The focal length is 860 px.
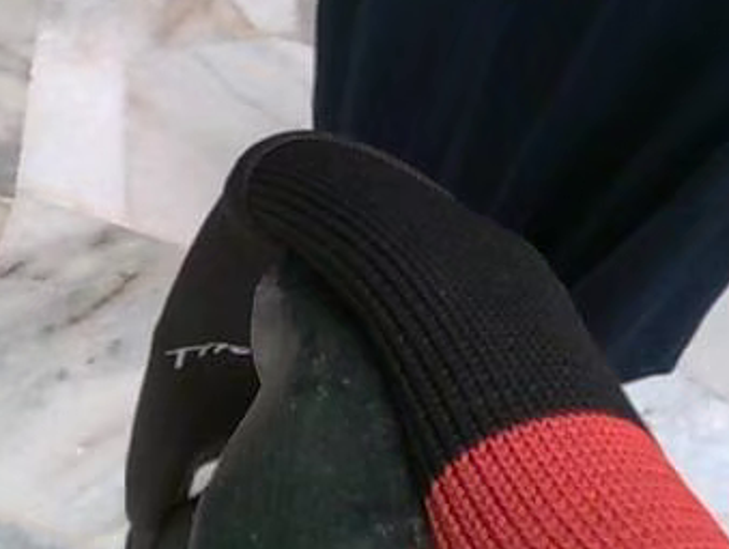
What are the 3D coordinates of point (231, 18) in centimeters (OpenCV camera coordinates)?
(-16.7, -31.8, 107.0)

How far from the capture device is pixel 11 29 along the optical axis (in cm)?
101.6

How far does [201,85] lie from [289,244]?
983mm

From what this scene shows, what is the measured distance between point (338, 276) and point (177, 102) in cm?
97.9

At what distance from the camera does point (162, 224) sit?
3.088 feet

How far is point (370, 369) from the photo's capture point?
69 millimetres

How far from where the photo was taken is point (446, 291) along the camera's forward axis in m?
0.071

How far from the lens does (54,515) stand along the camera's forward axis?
79.6 centimetres

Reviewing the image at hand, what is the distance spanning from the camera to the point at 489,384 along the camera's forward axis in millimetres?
67

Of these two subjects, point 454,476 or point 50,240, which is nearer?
point 454,476

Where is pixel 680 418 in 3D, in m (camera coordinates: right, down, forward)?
(0.329, 0.151, 0.925)

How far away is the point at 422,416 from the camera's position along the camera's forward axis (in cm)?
6.7

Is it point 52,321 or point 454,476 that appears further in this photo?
point 52,321

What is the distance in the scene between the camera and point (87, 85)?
99.9 centimetres

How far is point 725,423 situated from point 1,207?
0.804m

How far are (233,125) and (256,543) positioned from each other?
0.963 meters

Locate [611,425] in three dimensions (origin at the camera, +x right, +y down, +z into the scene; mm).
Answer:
(19, 12, 70)

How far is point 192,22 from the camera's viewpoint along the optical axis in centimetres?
105.8

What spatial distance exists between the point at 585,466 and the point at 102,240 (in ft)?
2.968

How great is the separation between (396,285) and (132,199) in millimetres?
918
